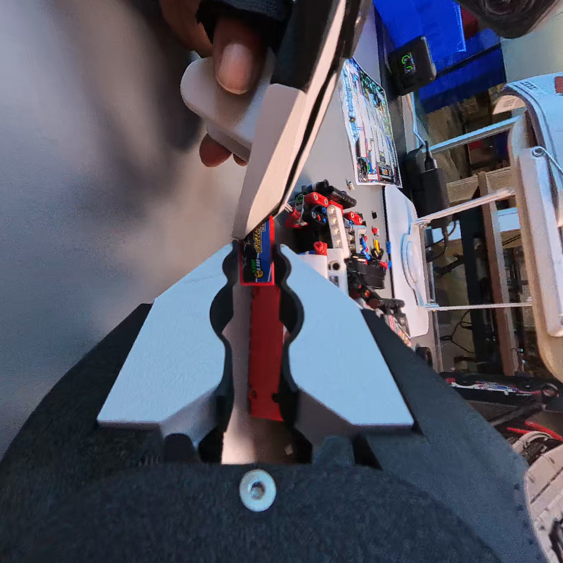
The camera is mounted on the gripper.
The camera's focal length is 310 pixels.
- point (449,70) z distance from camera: 421.2 cm
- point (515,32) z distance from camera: 15.0 cm
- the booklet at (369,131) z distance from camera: 39.7 cm
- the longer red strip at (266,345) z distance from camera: 18.8 cm
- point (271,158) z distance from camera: 12.4 cm
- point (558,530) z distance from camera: 40.5 cm
